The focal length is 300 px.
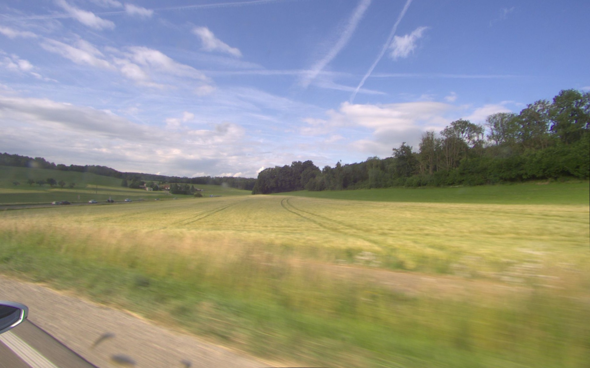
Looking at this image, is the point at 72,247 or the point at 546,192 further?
the point at 546,192

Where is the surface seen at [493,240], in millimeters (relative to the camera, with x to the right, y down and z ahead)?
(9016, 2227, 13688)

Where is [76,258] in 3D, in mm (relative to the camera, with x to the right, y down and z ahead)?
(-4813, 1473, 6644)

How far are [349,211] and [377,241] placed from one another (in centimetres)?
2660

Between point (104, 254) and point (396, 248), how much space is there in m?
10.1

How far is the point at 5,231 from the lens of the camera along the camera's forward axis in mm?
10269

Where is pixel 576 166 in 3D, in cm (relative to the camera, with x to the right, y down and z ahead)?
(6528, -522, 7014)

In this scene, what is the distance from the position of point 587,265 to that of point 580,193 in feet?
192

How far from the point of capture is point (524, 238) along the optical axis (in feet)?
46.5

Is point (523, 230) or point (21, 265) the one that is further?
point (523, 230)

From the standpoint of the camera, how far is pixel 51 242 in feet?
28.3

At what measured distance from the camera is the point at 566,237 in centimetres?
1440

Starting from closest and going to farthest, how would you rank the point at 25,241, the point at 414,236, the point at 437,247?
1. the point at 25,241
2. the point at 437,247
3. the point at 414,236

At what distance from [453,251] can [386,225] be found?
11303 mm

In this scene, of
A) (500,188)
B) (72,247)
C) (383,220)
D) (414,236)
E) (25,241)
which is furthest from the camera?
(500,188)

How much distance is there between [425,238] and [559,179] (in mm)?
85380

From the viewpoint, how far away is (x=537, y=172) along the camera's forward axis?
259ft

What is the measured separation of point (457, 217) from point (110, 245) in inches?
980

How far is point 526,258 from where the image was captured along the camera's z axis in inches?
359

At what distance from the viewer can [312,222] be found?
27.5 m

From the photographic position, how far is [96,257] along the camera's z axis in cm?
742

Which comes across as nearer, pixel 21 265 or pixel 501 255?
pixel 21 265

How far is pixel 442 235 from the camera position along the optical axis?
1624 centimetres
